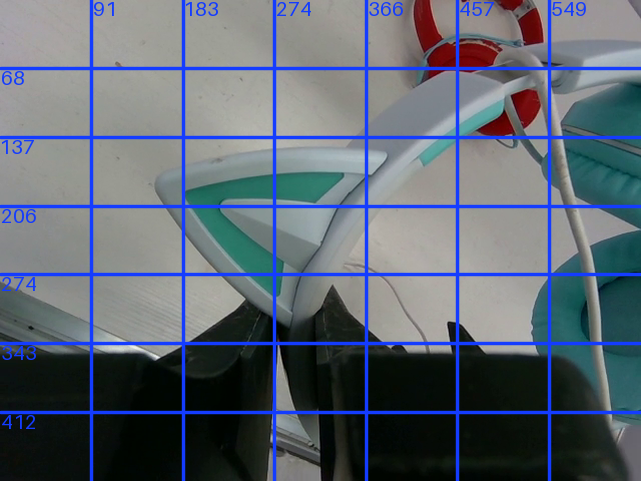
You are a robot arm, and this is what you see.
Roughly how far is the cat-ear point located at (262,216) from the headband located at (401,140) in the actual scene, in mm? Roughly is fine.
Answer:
37 mm
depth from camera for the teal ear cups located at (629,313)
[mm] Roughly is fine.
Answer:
162 mm
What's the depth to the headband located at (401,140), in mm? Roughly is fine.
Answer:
92 mm
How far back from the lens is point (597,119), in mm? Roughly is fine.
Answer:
120 mm
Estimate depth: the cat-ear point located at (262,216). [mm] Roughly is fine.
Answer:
93 mm
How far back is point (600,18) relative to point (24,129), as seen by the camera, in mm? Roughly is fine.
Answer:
207 mm
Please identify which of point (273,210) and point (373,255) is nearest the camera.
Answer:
point (273,210)
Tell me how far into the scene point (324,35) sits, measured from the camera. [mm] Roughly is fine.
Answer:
399 mm
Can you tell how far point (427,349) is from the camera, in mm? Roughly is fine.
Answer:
475 mm
